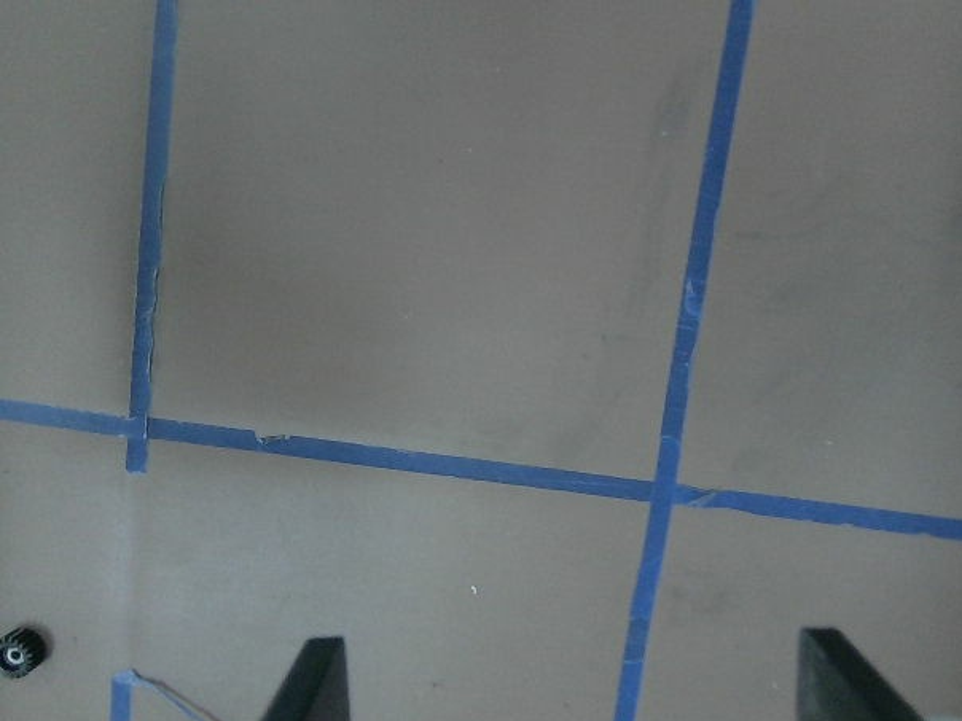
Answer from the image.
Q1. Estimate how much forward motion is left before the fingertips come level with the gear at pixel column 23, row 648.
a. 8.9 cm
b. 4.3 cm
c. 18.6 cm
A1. c.

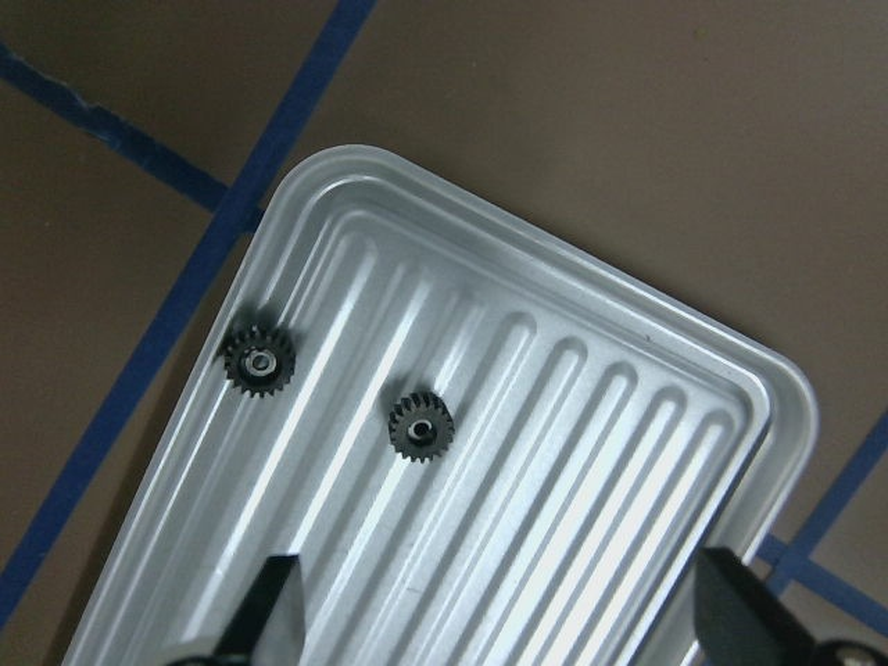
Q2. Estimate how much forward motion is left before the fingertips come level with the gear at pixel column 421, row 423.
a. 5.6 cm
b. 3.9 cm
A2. a.

